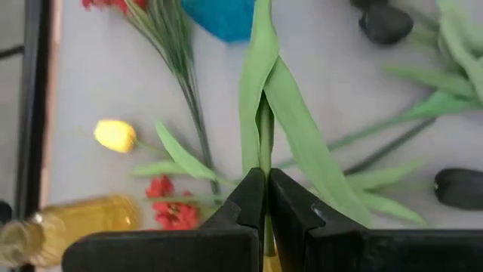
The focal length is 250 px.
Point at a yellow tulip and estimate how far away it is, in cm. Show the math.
Position in the image: (115, 133)
Edges: (96, 125), (134, 143)
Size in pixels = √((134 - 96)² + (143 - 125)²) = 42 px
Physical size ≈ 5.0 cm
Depth = focal length · physical size / size in pixels = 250 · 5.0 / 42 = 29.8 cm
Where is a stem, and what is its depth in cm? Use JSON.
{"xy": [266, 128], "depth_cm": 10.8}
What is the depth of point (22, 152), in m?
0.345
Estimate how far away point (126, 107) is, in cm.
32.7
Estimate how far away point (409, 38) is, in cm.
24.3
